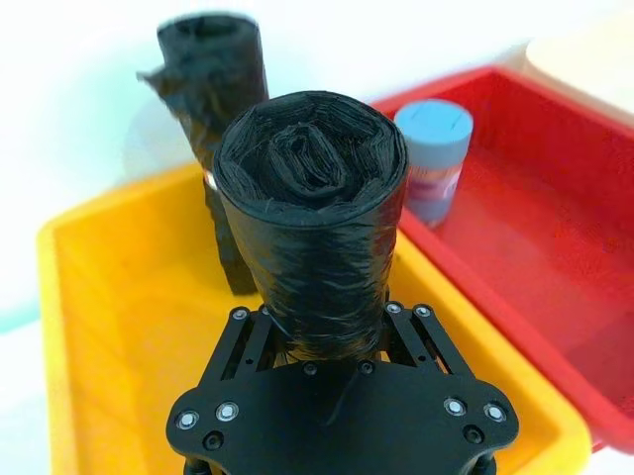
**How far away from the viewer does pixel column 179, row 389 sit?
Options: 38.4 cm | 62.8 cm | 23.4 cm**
23.4 cm

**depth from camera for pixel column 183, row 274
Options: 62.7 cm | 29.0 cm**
29.0 cm

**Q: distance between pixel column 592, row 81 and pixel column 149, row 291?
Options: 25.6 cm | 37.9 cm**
37.9 cm

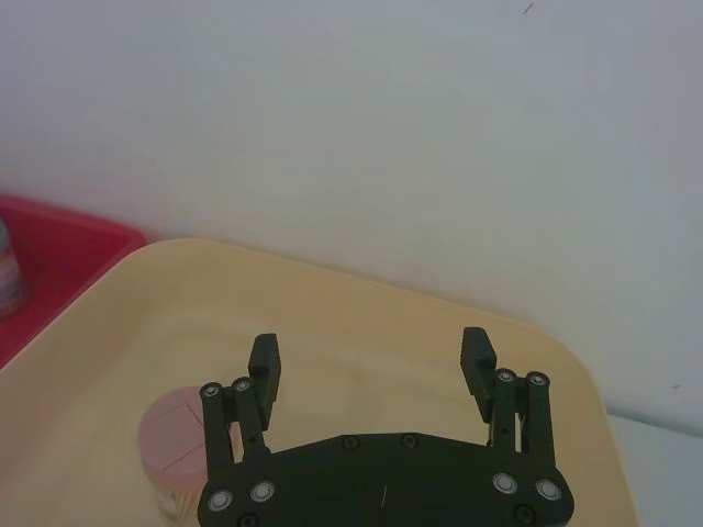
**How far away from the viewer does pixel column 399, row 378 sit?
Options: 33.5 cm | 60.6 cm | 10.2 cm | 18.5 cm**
33.5 cm

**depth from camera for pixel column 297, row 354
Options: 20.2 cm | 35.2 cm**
35.2 cm

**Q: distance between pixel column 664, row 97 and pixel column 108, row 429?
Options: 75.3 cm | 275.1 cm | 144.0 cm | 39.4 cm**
39.4 cm

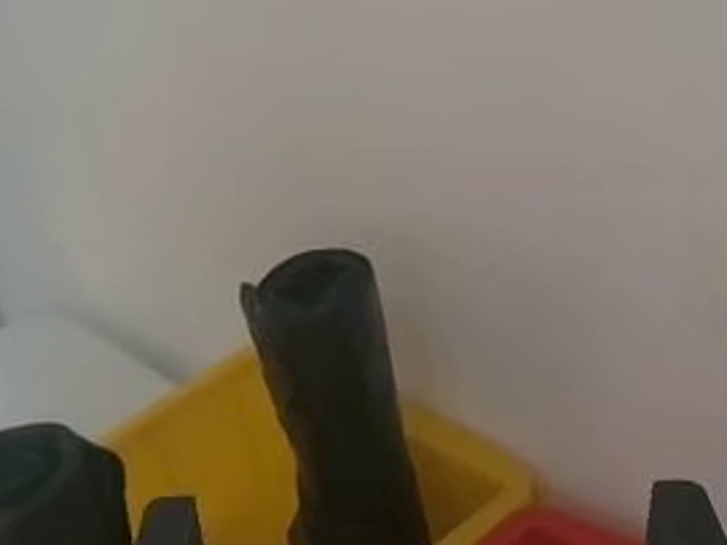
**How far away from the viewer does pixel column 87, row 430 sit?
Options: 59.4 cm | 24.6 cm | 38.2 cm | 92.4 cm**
59.4 cm

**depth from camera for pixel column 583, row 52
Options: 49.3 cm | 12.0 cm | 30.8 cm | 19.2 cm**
30.8 cm

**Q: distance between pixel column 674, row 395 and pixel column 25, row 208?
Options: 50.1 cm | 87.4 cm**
50.1 cm

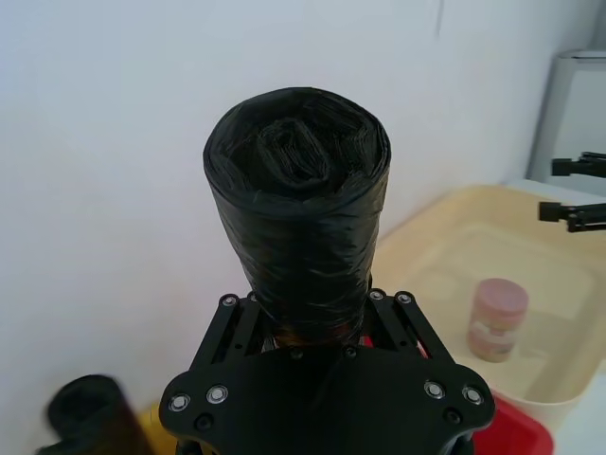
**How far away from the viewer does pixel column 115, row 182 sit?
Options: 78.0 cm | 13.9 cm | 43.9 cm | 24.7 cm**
24.7 cm

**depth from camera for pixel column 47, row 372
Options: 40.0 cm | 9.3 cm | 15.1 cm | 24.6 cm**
24.6 cm

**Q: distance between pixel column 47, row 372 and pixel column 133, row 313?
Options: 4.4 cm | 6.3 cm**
6.3 cm

